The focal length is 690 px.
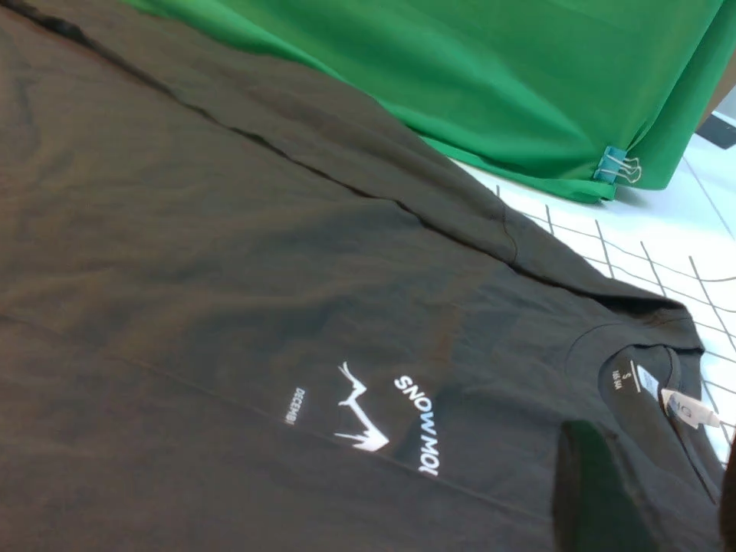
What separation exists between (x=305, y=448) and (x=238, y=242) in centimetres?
14.7

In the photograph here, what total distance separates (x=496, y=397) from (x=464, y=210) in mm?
198

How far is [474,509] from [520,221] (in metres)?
0.277

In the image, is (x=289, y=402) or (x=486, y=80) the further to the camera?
(x=486, y=80)

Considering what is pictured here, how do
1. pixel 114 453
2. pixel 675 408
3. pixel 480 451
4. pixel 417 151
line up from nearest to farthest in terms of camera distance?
pixel 114 453 < pixel 480 451 < pixel 675 408 < pixel 417 151

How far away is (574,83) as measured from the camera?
603mm

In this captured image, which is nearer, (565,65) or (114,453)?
(114,453)

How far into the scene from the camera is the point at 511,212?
527 millimetres

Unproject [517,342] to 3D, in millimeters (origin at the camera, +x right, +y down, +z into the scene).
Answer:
(91, 40, 415)

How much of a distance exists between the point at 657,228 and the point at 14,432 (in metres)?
0.570

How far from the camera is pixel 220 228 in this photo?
0.403 metres

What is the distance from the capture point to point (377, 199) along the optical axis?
49.4cm

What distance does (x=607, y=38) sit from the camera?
57.6cm

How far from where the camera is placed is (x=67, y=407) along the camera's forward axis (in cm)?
27.0

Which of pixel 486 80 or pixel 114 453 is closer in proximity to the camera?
pixel 114 453

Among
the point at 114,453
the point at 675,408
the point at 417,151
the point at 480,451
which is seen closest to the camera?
the point at 114,453

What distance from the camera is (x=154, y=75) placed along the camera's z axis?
0.533 m

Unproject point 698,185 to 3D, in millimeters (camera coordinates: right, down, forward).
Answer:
(398, -110, 816)

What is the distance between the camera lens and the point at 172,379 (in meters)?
0.297

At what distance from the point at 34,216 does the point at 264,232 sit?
11.9 centimetres

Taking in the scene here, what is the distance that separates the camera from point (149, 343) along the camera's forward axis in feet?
1.015

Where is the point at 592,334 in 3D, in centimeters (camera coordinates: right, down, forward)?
(14.8, 3.9, 45.0)

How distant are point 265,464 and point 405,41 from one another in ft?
1.427
